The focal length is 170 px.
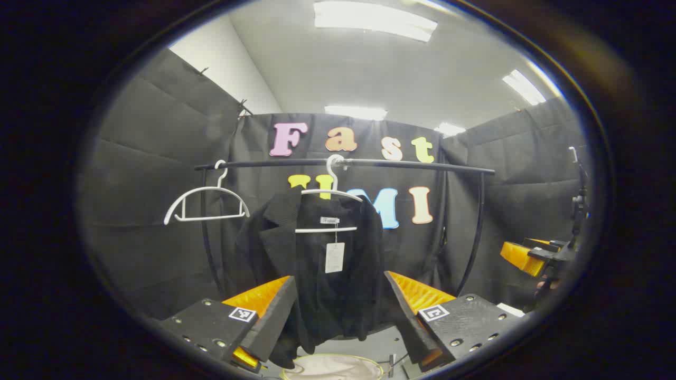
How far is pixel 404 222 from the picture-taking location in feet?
3.297

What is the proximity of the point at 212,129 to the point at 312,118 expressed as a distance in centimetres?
83.2

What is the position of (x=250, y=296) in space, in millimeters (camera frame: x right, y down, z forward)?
(-66, 90, 91)

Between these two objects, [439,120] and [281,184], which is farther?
[439,120]

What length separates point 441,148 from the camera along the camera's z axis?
1.056 meters

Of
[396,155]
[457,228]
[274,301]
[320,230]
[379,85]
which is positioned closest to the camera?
[274,301]

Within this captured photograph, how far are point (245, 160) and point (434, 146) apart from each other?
4.756ft

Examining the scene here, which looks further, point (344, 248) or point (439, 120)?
point (439, 120)

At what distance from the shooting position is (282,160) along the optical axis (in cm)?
43.1

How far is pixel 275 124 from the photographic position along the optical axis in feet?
4.067

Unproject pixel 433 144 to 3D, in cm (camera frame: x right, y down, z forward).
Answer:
(72.2, -41.0, 108.3)

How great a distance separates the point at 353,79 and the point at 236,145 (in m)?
2.120

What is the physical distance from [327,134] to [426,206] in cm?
97.6

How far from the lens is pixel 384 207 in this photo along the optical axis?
1.070 metres

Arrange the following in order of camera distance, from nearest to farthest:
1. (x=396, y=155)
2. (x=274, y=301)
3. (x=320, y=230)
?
(x=274, y=301), (x=320, y=230), (x=396, y=155)

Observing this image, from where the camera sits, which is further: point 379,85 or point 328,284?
point 379,85

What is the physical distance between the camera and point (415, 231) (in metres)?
0.988

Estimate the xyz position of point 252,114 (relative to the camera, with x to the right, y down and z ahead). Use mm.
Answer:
(-824, -855, 1319)

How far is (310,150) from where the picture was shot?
1.262m

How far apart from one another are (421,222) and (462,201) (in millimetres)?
328

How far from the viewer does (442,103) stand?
210.1cm

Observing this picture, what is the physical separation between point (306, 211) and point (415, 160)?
1001 millimetres

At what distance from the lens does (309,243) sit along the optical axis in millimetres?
381
